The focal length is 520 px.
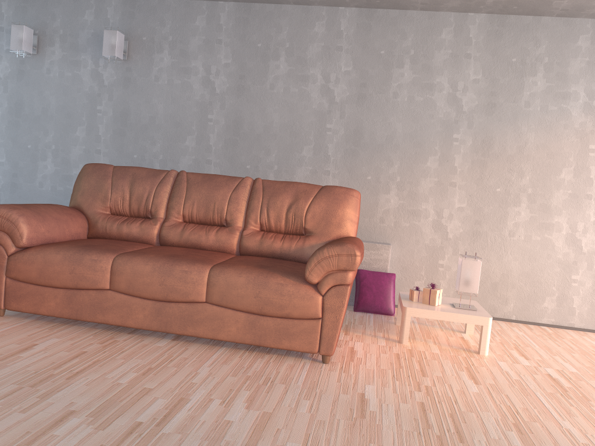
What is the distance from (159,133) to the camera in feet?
15.1

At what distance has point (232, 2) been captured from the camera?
14.6 ft

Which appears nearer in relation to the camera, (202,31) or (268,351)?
(268,351)

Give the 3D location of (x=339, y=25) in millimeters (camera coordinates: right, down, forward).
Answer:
(354, -1660, 4336)

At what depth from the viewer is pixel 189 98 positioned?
4.56 meters

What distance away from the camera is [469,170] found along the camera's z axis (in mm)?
4237

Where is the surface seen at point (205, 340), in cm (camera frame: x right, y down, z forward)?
(-53, 67, 294)

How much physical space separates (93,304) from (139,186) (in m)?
1.00

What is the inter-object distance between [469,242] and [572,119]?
1262 mm

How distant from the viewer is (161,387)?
87.4 inches

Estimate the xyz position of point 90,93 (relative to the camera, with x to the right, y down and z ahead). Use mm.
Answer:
(-1886, -1177, 4691)

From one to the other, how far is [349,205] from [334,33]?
5.72 ft

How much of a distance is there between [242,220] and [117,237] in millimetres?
858

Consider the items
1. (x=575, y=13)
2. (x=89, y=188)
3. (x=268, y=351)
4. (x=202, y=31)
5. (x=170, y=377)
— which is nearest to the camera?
(x=170, y=377)

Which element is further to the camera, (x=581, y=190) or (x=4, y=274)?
(x=581, y=190)

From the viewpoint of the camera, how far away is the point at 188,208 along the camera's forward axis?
3.51 metres

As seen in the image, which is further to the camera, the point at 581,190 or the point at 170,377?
the point at 581,190

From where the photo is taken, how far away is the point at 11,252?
2957mm

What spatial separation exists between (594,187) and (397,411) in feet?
9.56

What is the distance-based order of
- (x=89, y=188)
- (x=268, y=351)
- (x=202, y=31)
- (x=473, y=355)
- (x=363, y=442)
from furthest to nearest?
1. (x=202, y=31)
2. (x=89, y=188)
3. (x=473, y=355)
4. (x=268, y=351)
5. (x=363, y=442)

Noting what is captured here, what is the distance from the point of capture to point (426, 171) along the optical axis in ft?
14.1

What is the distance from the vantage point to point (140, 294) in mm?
2835

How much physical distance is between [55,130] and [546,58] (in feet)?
14.1
